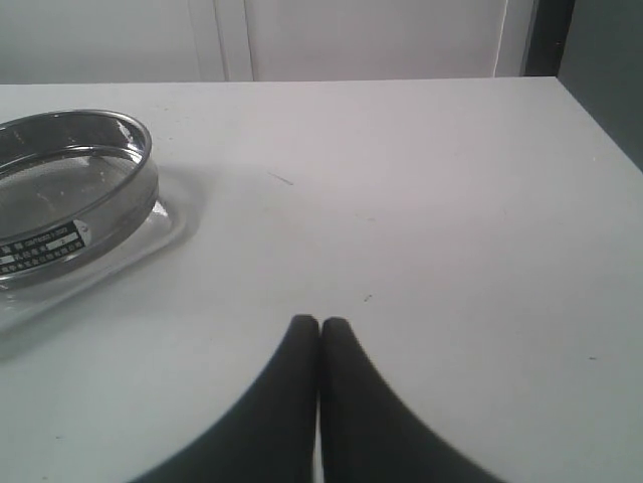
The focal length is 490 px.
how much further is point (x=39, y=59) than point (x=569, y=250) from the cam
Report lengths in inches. 24.1 inches
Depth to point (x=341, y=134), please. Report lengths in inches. 22.3 inches
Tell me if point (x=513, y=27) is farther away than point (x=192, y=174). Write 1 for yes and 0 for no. 1
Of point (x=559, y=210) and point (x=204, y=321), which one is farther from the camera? Point (x=559, y=210)
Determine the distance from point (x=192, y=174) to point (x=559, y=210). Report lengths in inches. 13.8 inches
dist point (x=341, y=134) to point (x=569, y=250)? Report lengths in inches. 10.8 inches
